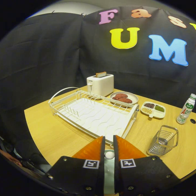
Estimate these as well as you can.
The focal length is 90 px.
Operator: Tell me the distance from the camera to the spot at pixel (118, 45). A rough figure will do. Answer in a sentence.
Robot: From the lens, the spot at pixel (118, 45) is about 26 in away.
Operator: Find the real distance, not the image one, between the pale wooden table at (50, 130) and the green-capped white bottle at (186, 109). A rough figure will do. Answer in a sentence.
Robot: The segment joining the pale wooden table at (50, 130) and the green-capped white bottle at (186, 109) has a length of 26 in.
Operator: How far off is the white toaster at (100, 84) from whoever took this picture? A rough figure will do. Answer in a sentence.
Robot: Relative to the camera, the white toaster at (100, 84) sits at a depth of 22 in.
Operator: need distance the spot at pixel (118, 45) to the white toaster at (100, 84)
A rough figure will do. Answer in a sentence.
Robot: The actual distance between the spot at pixel (118, 45) and the white toaster at (100, 84) is close to 19 in.
